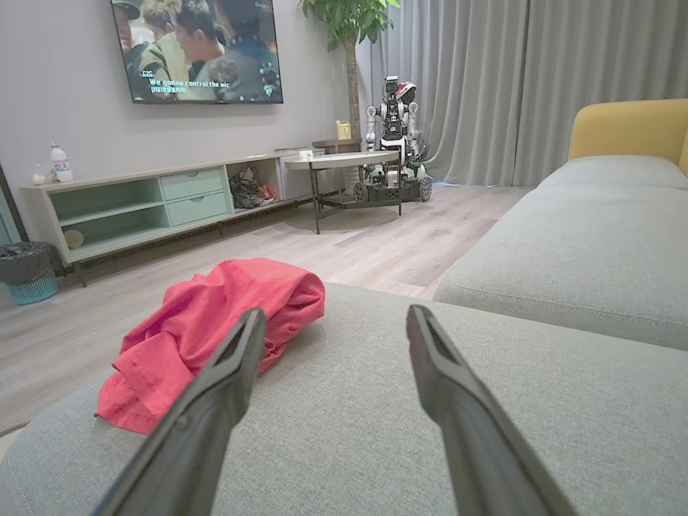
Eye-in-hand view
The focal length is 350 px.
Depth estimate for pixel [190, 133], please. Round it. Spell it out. Eight feet
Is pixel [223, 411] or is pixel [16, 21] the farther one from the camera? Pixel [16, 21]
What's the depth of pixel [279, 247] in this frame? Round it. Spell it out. Seven feet
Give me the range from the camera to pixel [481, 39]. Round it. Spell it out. Eleven feet
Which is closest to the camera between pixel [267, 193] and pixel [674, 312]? Pixel [674, 312]
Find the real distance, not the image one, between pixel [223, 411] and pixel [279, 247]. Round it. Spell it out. Seven feet
